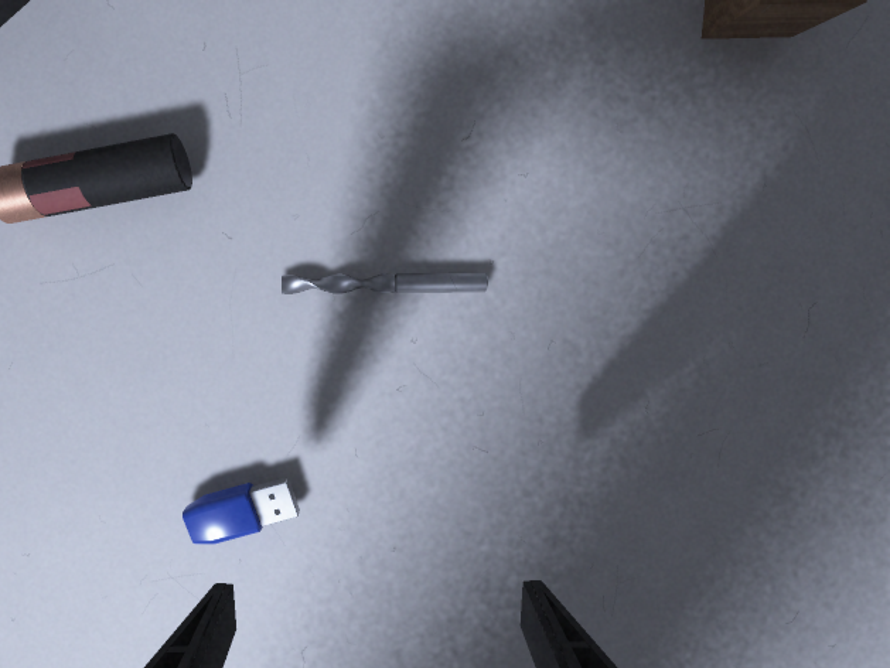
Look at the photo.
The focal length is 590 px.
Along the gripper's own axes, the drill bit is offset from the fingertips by 0.4 centimeters to the right, 7.6 centimeters up and 3.9 centimeters forward.
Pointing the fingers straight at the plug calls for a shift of 4.1 centimeters to the left and 0.9 centimeters up.
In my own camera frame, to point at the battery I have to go up.
